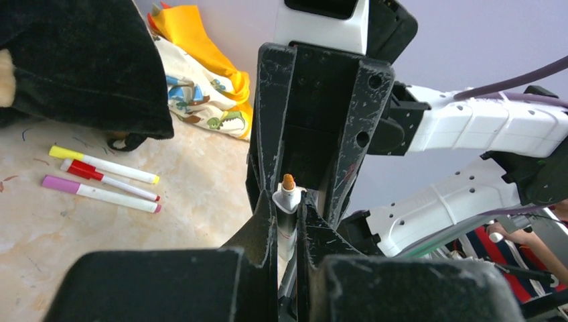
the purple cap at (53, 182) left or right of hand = left
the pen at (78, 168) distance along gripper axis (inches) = 5
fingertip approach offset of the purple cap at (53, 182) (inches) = 3
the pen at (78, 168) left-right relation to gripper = left
